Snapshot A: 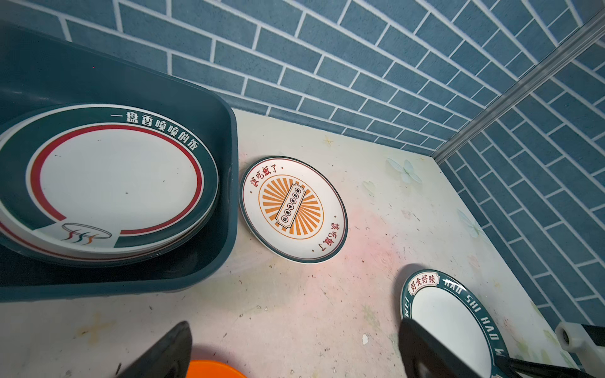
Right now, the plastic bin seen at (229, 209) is 14.1 centimeters from the gripper tips.
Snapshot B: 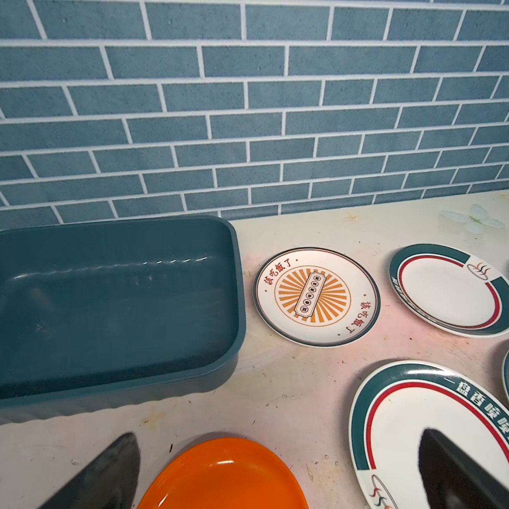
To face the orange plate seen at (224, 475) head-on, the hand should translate 4.6 centimeters to the left and 18.1 centimeters down.
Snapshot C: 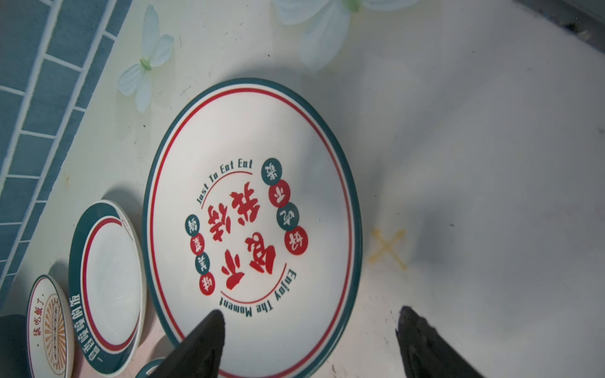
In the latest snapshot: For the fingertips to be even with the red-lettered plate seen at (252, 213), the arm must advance 8.4 centimeters.
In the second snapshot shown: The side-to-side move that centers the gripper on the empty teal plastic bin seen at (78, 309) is 26.8 centimeters to the left.
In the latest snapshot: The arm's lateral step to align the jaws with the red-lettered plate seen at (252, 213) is 4.2 centimeters to the left.
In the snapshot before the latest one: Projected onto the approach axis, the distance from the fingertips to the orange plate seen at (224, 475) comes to 9.8 centimeters.
